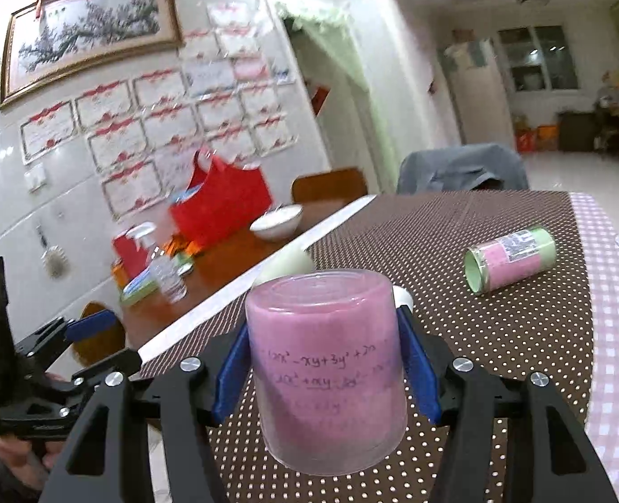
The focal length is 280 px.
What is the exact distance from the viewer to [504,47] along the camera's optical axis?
2.669 m

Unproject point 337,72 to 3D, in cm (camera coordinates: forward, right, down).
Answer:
(211.5, 22.9, -160.6)

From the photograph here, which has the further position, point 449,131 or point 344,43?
point 449,131

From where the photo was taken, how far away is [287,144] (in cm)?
151.8

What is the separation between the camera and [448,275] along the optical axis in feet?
1.273

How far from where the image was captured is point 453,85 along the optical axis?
2808 millimetres

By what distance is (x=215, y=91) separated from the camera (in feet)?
3.825

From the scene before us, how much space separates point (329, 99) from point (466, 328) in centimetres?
248.3

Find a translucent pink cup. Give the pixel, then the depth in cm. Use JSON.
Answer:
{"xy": [326, 373], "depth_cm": 7.7}

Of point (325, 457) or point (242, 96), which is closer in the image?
point (325, 457)

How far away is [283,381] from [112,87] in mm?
1332

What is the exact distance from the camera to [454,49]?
2484 millimetres

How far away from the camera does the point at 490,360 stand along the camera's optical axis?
22.9 cm

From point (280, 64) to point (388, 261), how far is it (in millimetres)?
1531

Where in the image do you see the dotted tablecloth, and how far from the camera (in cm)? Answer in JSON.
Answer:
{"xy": [528, 324], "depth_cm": 24.0}

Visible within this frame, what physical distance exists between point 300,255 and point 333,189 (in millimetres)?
733

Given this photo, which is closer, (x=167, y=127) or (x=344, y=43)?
(x=167, y=127)

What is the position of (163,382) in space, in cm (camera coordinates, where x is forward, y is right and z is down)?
(6.7, -4.3, 3.9)

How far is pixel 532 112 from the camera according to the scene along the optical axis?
2.963 metres
